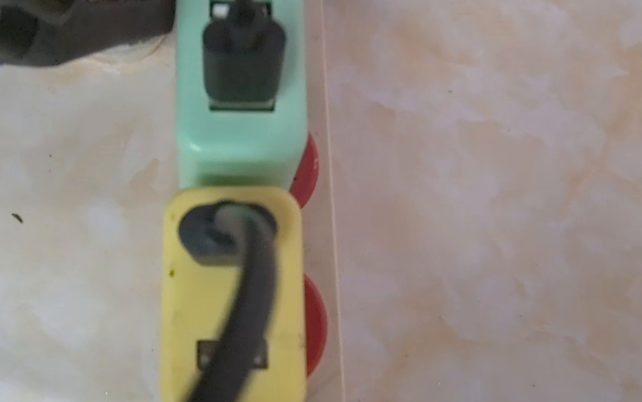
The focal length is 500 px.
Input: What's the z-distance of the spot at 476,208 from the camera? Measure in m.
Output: 0.195 metres.
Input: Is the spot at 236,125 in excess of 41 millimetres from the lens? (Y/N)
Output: Y.
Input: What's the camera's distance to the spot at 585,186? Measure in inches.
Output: 8.2 inches.
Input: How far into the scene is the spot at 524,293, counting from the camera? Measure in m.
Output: 0.189 metres.
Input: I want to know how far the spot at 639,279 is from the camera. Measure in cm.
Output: 20.0 centimetres.
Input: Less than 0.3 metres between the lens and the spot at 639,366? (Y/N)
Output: Y.
